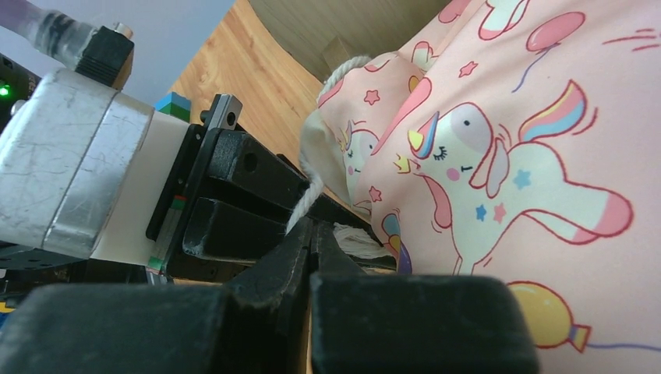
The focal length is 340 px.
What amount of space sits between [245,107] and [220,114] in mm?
291

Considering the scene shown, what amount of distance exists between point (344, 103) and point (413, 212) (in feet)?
0.19

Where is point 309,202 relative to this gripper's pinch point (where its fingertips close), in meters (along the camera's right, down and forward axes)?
(-0.002, -0.010, 0.005)

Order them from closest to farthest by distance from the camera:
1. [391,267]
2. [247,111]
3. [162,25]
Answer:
1. [391,267]
2. [247,111]
3. [162,25]

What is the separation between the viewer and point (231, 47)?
0.48 meters

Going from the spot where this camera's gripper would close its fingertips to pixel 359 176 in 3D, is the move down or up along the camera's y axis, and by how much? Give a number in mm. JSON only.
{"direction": "up", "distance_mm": 21}

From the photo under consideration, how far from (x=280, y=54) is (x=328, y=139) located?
0.29 metres

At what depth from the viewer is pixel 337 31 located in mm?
180

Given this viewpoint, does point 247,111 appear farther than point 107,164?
Yes

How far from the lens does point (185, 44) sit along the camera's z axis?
1.855 feet

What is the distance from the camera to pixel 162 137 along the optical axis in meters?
0.13

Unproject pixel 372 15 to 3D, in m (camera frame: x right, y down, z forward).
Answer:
(0.025, -0.090, 0.178)

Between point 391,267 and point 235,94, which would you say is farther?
point 235,94

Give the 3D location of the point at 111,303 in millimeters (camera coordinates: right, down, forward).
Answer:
(-21, 12, 33)

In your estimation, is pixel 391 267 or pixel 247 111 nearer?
pixel 391 267

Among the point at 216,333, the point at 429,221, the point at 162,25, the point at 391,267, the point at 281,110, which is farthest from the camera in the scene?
the point at 162,25

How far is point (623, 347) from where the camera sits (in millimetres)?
60

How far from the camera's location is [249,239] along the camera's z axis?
0.14m

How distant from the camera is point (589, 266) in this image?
6.5 cm

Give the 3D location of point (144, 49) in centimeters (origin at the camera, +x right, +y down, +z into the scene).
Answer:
(-30.3, -22.5, 55.0)

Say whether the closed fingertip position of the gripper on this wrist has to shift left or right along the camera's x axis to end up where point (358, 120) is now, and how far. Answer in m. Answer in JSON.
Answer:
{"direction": "right", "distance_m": 0.019}

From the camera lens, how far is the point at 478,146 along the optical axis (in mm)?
90

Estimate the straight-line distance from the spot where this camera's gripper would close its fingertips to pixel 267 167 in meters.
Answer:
0.03

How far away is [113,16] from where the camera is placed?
1.644 ft

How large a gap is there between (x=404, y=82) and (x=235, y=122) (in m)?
0.07
